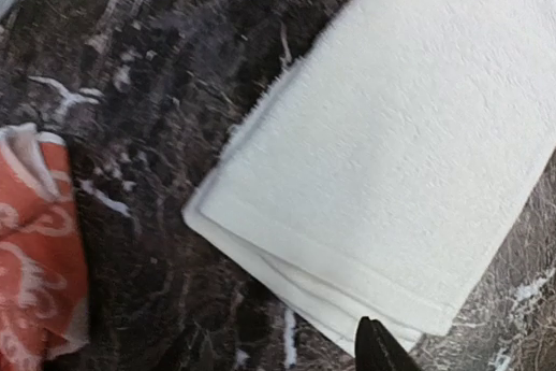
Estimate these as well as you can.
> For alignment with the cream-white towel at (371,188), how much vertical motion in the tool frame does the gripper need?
0.5 centimetres up
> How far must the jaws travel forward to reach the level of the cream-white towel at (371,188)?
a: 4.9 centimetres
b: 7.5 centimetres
b: 7.5 centimetres
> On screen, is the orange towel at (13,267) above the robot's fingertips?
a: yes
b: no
a: yes
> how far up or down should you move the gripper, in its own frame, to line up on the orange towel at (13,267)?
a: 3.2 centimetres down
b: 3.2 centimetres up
a: 3.2 centimetres down
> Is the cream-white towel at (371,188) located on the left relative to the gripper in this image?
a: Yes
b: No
b: No
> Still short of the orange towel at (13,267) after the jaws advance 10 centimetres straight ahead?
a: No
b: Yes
a: No
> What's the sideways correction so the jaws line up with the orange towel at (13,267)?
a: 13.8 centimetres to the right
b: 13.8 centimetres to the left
b: 13.8 centimetres to the left
